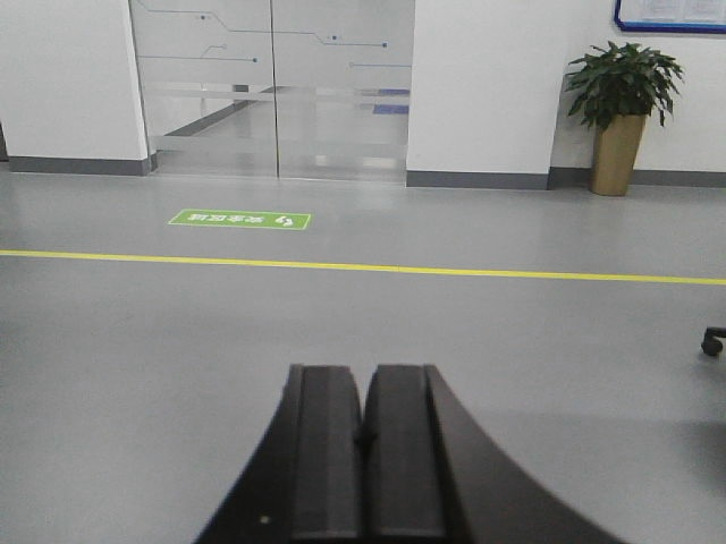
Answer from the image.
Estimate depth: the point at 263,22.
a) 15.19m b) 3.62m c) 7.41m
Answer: b)
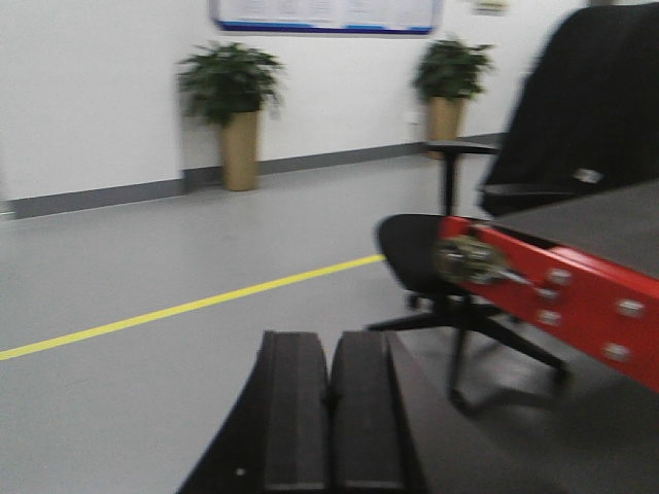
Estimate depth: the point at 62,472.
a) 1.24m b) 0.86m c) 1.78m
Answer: a)
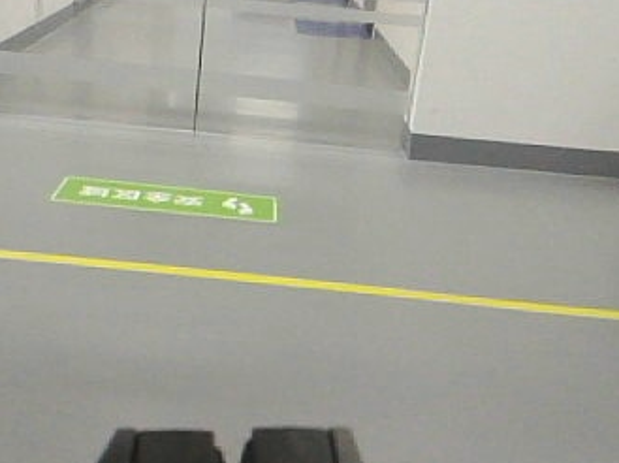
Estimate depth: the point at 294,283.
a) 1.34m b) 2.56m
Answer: b)
